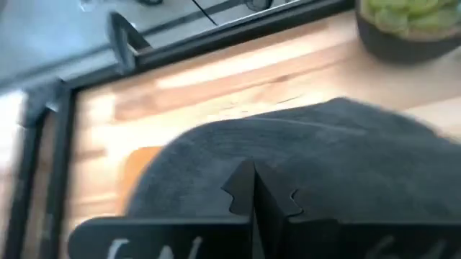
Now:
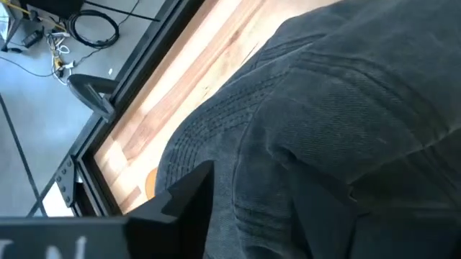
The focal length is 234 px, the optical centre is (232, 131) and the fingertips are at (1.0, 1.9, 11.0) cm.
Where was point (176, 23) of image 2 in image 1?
[240, 34]
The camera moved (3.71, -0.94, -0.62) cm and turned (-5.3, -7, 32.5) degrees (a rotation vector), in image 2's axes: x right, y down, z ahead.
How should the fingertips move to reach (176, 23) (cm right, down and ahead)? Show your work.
Same point in image 1: (240, 34)
Lens distortion: small
Without the rotation = (240, 34) rotated by (5.3, 7, -32.5) degrees = (206, 12)
Disparity in x = 206 - 176 = 30 px
Pixels from centre = 206 - 232 = -26 px
Depth = (focal length × move right - pixels from centre × move ahead) / disparity = (234 × 3.71 - (-26) × (-0.62)) / 30 = (868.14 - 16.12) / 30 = 852.02 / 30 = 28.4 cm
Right of the camera ≈ -6.8 cm
Down from the camera ≈ -13.3 cm
From the fingertips = (right, down, depth) - fingertips = (-6.8, -13.3, 28.4) - (1.0, 1.9, 11.0) = (-7.8, -15.2, 17.4) cm
Between the fingers? no
